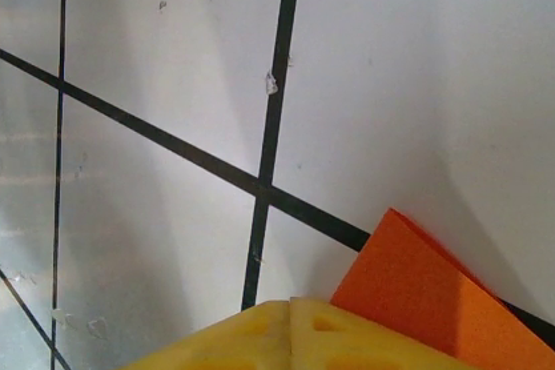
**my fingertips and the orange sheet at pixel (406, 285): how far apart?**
about 0.026m

